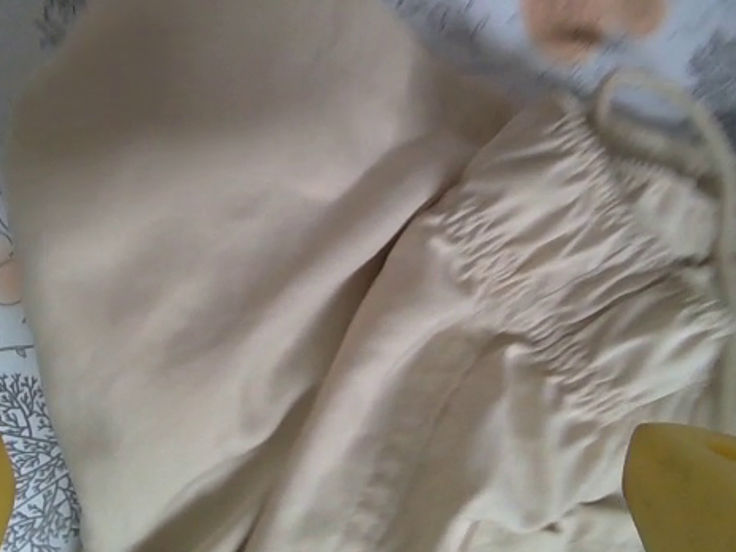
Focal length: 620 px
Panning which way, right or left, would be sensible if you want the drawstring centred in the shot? right
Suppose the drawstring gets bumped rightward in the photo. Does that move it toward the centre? no
